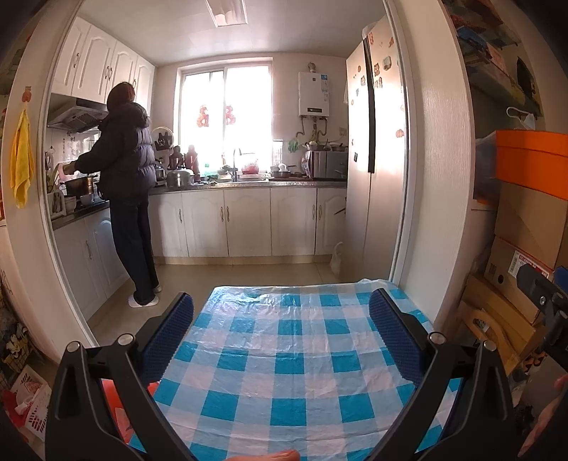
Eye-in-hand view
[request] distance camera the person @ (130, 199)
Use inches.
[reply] Approximately 42.8 inches.
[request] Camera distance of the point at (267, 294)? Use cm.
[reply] I'd estimate 59.9 centimeters.
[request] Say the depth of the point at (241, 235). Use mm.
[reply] That's 1915 millimeters.
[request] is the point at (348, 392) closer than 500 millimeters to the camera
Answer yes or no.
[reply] Yes.
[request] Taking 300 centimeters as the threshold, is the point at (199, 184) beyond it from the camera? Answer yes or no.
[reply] No.
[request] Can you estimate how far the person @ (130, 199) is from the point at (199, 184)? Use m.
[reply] About 0.762 meters, straight-line.
